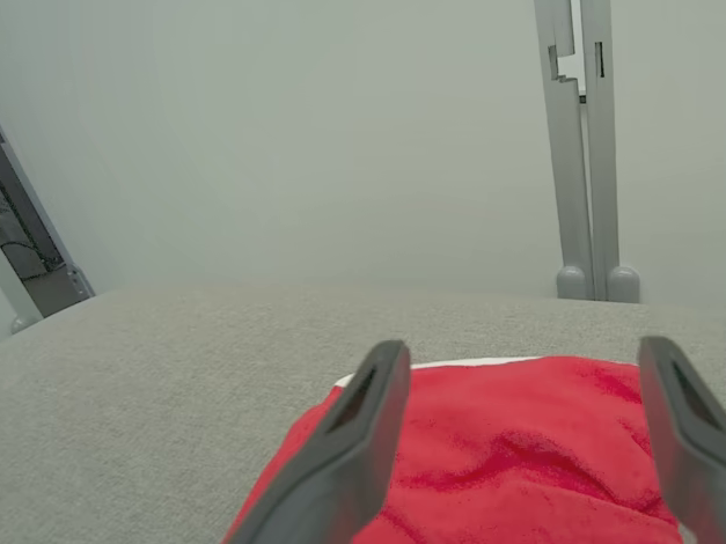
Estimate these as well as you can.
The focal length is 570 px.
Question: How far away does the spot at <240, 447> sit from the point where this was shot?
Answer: 32.5 cm

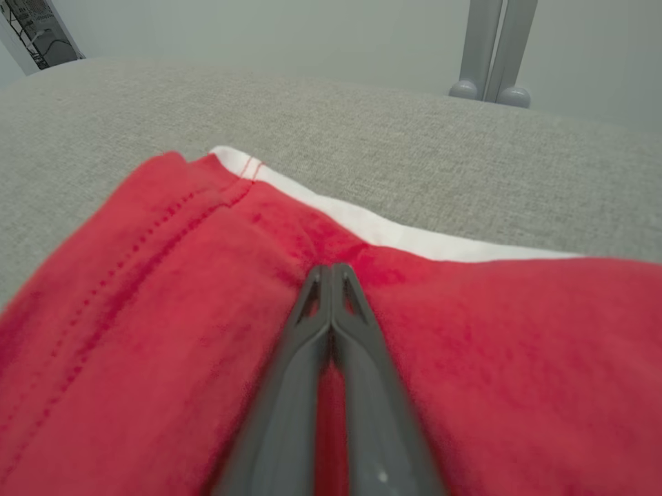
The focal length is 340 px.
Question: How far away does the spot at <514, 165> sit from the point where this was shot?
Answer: 14.5 cm

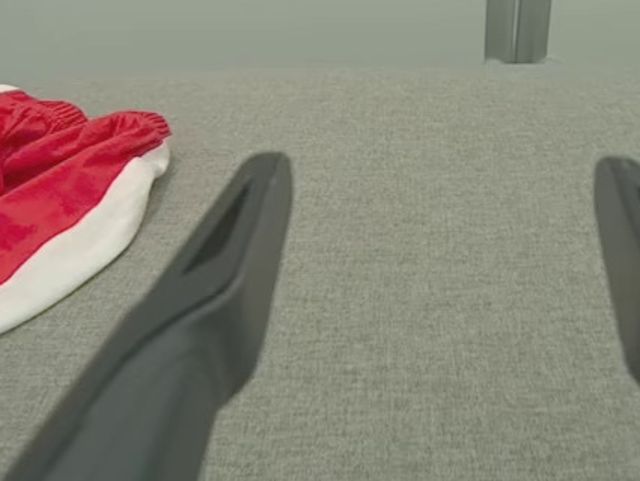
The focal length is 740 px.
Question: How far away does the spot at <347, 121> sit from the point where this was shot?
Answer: 42.6 cm

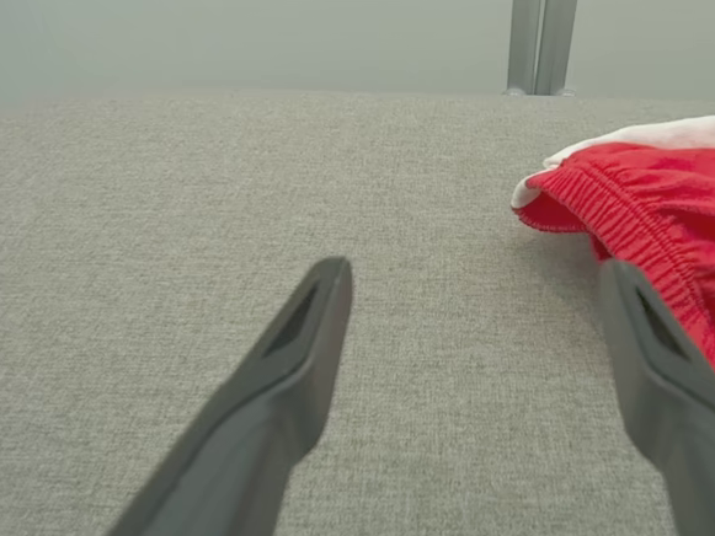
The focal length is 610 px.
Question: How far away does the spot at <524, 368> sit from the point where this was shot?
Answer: 21.4 cm

